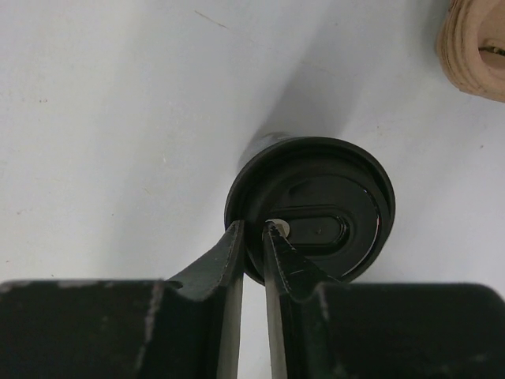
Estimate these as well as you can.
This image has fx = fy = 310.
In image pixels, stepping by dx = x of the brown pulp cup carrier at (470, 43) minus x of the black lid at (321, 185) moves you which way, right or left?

right

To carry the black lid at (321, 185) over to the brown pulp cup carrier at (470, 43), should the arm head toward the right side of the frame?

yes

